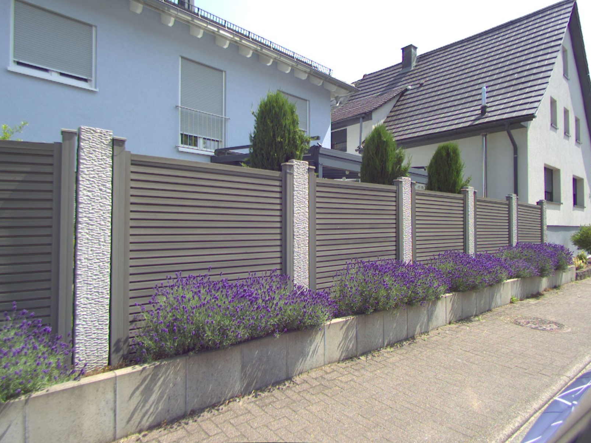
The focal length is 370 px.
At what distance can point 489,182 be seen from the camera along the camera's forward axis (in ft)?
40.6

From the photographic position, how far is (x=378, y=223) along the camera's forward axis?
5472mm

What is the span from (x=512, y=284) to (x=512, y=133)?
20.6ft

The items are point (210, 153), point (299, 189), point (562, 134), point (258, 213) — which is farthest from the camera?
point (562, 134)

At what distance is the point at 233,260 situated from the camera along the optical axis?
378 cm

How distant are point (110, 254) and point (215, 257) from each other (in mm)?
1006

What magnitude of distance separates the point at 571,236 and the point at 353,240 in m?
13.7

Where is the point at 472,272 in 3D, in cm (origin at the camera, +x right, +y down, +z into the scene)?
(264, 73, 570)

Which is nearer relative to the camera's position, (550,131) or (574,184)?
(550,131)

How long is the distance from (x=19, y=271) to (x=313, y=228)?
9.82ft

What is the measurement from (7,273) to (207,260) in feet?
5.29

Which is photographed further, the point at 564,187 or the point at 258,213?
the point at 564,187

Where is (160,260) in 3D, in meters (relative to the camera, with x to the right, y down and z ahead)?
(-1.23, 0.34, 3.27)

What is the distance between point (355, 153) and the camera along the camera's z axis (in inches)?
291

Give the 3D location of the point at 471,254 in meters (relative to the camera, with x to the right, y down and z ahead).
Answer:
(3.05, 0.56, 6.60)

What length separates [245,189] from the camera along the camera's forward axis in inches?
154

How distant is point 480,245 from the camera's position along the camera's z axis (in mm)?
7658

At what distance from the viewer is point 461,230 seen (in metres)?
7.21

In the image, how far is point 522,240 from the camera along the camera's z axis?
9.40m

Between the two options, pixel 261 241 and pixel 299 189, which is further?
pixel 299 189

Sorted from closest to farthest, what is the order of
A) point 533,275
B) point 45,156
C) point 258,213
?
point 45,156 → point 258,213 → point 533,275

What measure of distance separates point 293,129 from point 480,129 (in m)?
10.1

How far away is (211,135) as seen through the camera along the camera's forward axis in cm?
922
